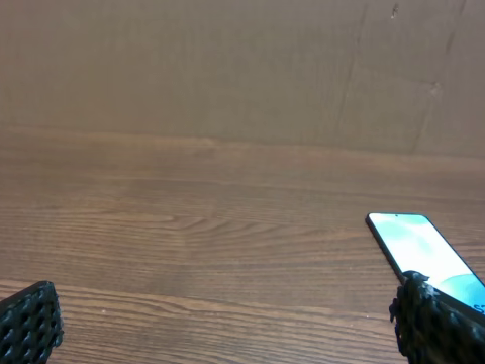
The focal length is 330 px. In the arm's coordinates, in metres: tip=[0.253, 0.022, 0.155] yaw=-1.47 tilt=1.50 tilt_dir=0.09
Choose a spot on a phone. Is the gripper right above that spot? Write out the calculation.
Phone: pixel (417, 251)
Going straight down, the gripper lands: below the image
Gap right in the image ≈ 0.228 m
Gap up in the image ≈ 0.204 m
Image right, in the arm's axes = (cos(yaw), sin(yaw)) = (cos(-1.47), sin(-1.47)) = (0.101, -0.995)
Image up, in the arm's axes = (-sin(yaw), cos(yaw)) = (0.995, 0.101)
Move = gap right × image right + gap up × image up = 0.228 × (0.101, -0.995) + 0.204 × (0.995, 0.101) = (0.226, -0.206) m
New position = tip + move = (0.253, 0.022) + (0.226, -0.206) = (0.479, -0.184) m
Length of the move = √(0.226² + (-0.206)²) = 0.306 m
Lined up (within 0.02 m)? 0.306 ≥ 0.02, so no
